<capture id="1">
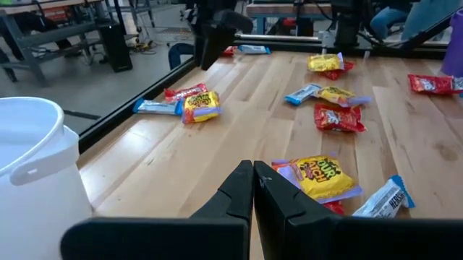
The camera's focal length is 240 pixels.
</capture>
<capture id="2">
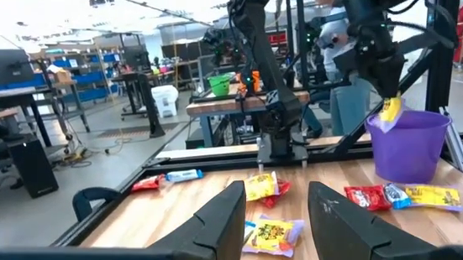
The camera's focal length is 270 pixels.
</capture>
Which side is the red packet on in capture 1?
right
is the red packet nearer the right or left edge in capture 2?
right
